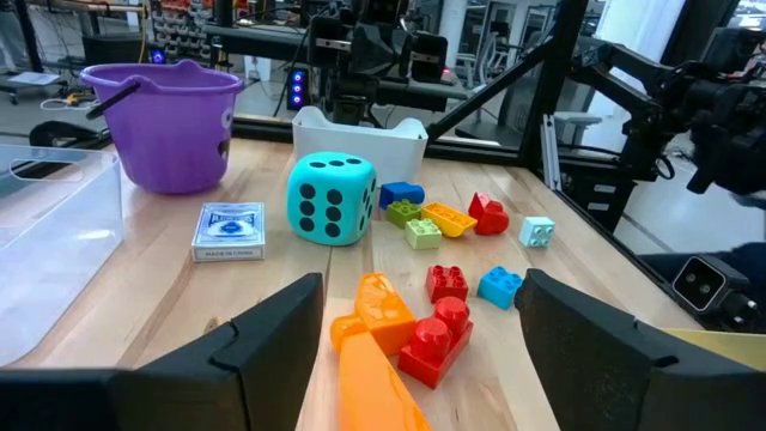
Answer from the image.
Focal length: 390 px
Identify whether the teal die seen at [330, 184] is left or right of the gripper in the image. Left.
How much space is there between your fingertips and the green brick seen at [421, 231]? Something like 0.323 m.
Is the small blue brick seen at [500, 281] positioned to the left or right of the gripper in this frame? From what I can see, right.
Question for the scene: gripper goes 0.2 m ahead in its facing direction — is the teal die seen at [330, 184] still beyond it? Write 1 for yes and 0 for no. 1
